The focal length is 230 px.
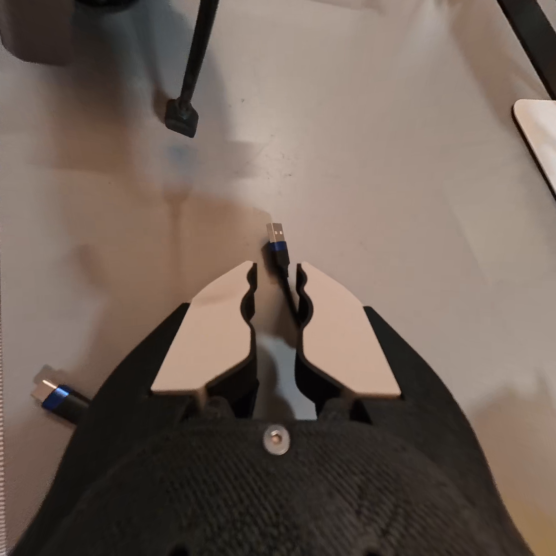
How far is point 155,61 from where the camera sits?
0.175 metres

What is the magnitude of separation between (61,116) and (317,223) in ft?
0.590

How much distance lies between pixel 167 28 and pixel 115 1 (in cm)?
4.0

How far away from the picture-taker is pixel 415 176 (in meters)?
0.215

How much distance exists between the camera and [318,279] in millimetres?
112

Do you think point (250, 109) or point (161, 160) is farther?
point (250, 109)

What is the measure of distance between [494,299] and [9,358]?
32.9 cm

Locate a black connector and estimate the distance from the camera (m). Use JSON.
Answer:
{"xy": [180, 118], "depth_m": 0.131}

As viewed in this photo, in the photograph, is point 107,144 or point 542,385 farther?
point 542,385

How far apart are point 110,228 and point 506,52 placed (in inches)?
20.69

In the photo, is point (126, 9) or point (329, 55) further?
point (329, 55)

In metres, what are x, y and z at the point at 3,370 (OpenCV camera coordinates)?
(-0.130, 0.044, 0.111)

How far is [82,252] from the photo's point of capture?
13.1cm

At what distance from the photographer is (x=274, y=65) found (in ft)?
0.671

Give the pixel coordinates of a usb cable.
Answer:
[278,246]

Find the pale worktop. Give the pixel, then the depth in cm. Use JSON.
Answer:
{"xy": [391, 195], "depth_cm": 20.1}

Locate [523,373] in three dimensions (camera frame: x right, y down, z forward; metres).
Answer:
(0.199, 0.077, 0.189)

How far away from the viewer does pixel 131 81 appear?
16.5 cm

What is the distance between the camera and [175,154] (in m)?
0.161

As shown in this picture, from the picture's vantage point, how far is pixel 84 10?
17.0cm
